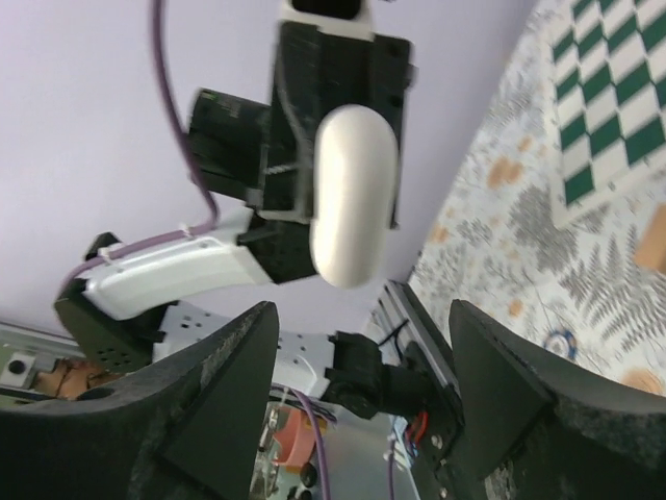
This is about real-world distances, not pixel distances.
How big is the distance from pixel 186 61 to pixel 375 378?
55.7 cm

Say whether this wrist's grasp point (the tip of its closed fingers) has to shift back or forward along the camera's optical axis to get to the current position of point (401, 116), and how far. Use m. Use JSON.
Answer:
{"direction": "forward", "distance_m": 0.071}

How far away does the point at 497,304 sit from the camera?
1.660 feet

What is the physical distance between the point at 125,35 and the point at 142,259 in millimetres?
460

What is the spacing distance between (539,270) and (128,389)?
45.1cm

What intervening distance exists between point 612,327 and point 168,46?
707mm

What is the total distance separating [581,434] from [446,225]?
2.187 feet

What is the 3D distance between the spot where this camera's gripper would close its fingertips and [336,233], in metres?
0.027

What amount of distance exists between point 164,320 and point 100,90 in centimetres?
42.9

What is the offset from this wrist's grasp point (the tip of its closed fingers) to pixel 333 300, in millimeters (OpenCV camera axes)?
(-8, 78, 730)

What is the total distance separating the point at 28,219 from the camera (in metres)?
0.772

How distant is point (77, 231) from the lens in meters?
0.787

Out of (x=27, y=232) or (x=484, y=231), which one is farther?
(x=27, y=232)

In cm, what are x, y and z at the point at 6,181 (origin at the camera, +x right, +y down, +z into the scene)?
(-51.7, -10.8, 74.9)

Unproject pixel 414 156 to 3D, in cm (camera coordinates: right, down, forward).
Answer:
(14.7, -16.7, 80.0)

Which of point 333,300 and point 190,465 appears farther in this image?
point 333,300

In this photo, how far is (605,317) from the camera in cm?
35.6

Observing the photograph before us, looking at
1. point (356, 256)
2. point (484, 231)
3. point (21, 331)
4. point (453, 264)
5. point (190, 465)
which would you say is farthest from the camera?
point (21, 331)

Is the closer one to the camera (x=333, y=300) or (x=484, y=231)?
(x=484, y=231)

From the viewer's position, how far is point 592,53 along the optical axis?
0.483 metres

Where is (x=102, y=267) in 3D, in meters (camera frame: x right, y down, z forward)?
(-0.211, 0.016, 0.429)

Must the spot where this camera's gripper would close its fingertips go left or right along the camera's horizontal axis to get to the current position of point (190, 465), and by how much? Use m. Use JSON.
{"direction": "left", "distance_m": 0.034}

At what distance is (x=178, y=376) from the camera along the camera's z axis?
8.6 centimetres

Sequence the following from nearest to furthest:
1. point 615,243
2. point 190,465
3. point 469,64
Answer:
point 190,465 → point 615,243 → point 469,64

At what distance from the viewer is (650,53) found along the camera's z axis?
0.398m

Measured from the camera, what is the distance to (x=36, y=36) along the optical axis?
68.8 centimetres

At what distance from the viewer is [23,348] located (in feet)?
2.699
